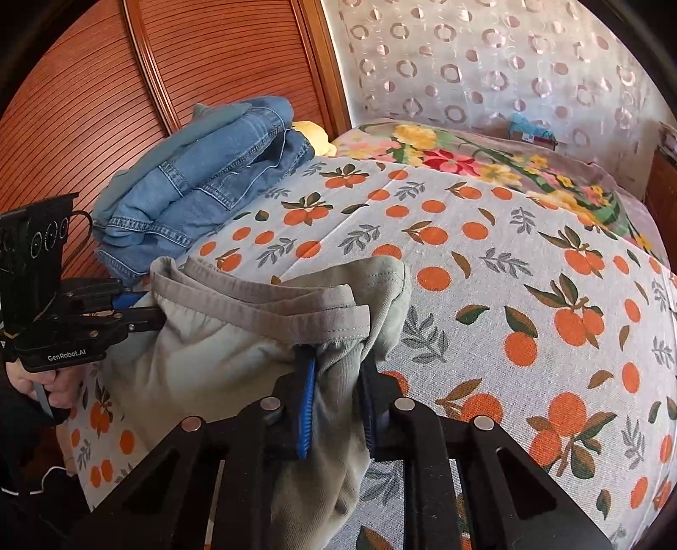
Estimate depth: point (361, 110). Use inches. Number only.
69.8
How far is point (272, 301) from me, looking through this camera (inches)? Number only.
5.4
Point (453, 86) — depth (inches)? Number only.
48.1
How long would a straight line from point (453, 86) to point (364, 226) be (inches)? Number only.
71.7
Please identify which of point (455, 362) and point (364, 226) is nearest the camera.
point (455, 362)
